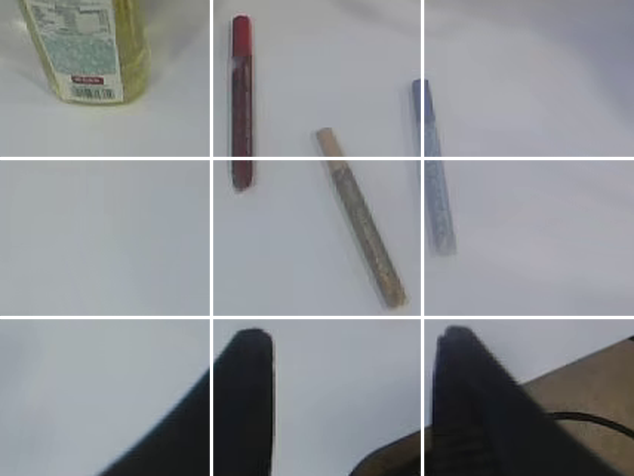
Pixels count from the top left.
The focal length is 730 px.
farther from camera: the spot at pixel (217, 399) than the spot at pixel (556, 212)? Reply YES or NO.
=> NO.
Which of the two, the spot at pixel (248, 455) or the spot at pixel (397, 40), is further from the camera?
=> The spot at pixel (397, 40).
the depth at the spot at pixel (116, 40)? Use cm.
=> 41.3 centimetres.
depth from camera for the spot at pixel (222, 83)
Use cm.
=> 50.3 centimetres.
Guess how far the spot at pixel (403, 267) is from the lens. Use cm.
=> 48.1 centimetres.
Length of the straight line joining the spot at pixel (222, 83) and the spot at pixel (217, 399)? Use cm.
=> 43.1 centimetres.
